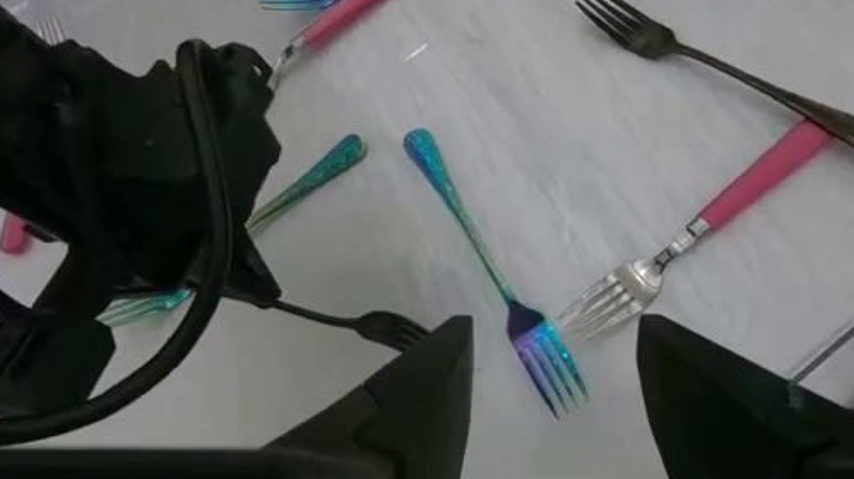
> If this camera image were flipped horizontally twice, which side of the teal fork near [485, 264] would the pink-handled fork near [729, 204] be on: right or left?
Right.
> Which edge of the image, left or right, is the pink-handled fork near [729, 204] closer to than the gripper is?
Right.
